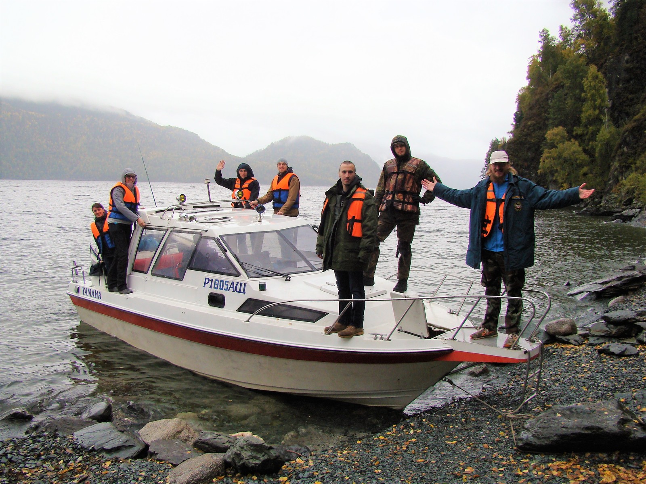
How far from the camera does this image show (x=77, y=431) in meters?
4.95

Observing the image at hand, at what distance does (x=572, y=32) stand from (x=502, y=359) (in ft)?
270

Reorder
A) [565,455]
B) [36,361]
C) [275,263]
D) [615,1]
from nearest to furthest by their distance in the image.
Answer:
[565,455] → [275,263] → [36,361] → [615,1]

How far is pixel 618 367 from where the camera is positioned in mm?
5852

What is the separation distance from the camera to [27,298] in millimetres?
11727

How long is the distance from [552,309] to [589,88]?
49.5 meters

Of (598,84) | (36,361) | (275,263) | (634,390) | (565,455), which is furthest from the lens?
(598,84)

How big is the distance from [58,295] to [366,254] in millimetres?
10439

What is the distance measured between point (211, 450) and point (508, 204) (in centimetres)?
395

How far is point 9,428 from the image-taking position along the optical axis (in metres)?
5.46

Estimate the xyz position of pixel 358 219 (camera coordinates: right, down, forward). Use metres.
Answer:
(0.39, -0.25, 5.01)

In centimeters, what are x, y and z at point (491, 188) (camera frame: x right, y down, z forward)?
(182, -57, 498)

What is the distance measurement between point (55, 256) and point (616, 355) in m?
18.3

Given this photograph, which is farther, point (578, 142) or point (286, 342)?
point (578, 142)

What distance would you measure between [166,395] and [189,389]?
1.05 feet

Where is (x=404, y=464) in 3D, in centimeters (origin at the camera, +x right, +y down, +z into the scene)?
(73, 199, 410)

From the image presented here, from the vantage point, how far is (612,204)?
3900 cm

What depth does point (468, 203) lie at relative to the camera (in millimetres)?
5125

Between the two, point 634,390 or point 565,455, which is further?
point 634,390

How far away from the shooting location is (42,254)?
1828 cm

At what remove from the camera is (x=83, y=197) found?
63312 mm

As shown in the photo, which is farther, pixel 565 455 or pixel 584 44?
pixel 584 44

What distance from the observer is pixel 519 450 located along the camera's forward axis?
3.97m
